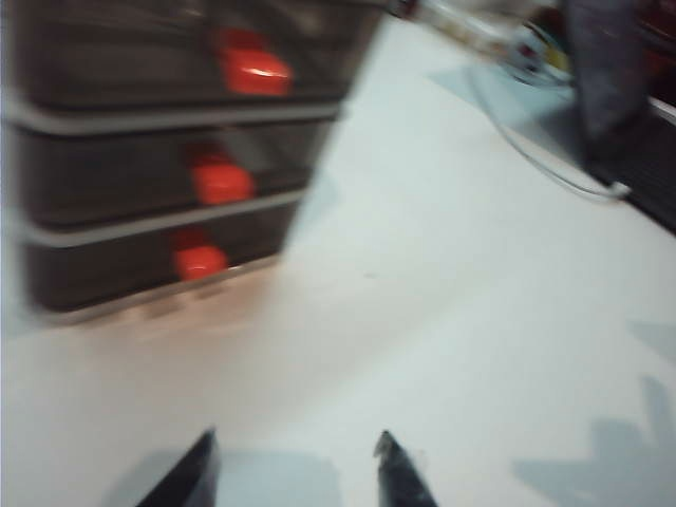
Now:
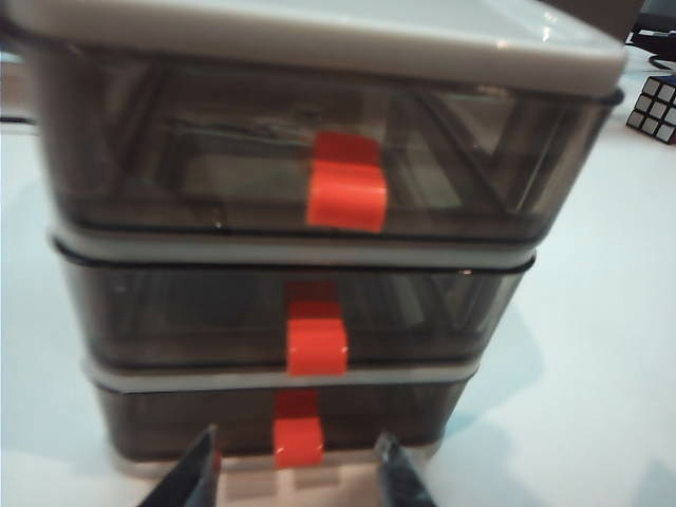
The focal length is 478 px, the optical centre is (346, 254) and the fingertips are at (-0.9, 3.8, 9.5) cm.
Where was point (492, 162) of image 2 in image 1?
[312, 45]
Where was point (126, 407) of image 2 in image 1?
[61, 262]
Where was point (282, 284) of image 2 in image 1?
[177, 145]
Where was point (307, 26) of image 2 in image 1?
out of view
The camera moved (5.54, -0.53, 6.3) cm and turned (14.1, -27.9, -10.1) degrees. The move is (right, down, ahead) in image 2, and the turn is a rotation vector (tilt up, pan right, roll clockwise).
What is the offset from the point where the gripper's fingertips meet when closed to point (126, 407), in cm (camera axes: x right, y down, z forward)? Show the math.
Match in image 1: (61, 262)
Lens distortion: small
Corrected for the turn = (61, 262) rotated by (-14.1, 27.9, 10.1) degrees = (311, 349)
Parallax in x = 311 - 126 = 185 px
Pixels from centre = 311 - 346 = -35 px
Depth = (focal length * move right - pixels from centre * move ahead) / parallax = (478 * 5.54 - (-35) * 6.3) / 185 = (2648.12 - (-220.5)) / 185 = 2868.62 / 185 = 15.5 cm
Right of the camera = (x - centre x) * depth / focal length = (126 - 346) * 15.5 / 478 = -7.1 cm
Down from the camera = (y - centre y) * depth / focal length = (407 - 254) * 15.5 / 478 = 5.0 cm
From the fingertips = (right, down, depth) - fingertips = (-7.1, 5.0, 15.5) - (-0.9, 3.8, 9.5) = (-6.2, 1.2, 6.0) cm
Between the fingers? no
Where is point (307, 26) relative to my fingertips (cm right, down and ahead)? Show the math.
Match in image 1: out of view, so can't triangulate
Depth ~ 9.4 cm
Right of the camera = (x - centre x) * depth / focal length = (307 - 346) * 9.4 / 478 = -0.8 cm
Down from the camera = (y - centre y) * depth / focal length = (26 - 254) * 9.4 / 478 = -4.5 cm
From the fingertips = (right, down, depth) - fingertips = (-0.8, -4.5, 9.4) - (-0.9, 3.8, 9.5) = (0.1, -8.3, -0.1) cm
Between the fingers? no
